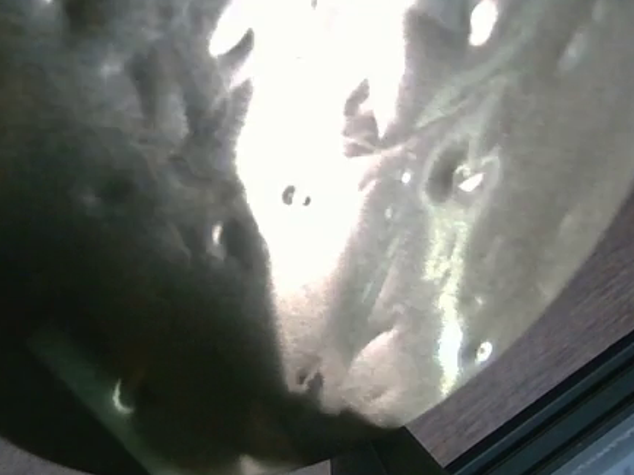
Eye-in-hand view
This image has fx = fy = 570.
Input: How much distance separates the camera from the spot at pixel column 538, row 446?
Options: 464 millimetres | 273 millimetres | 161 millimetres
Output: 273 millimetres
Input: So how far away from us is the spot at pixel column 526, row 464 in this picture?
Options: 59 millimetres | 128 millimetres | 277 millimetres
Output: 277 millimetres
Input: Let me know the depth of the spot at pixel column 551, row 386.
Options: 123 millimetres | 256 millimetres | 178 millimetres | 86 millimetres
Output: 256 millimetres
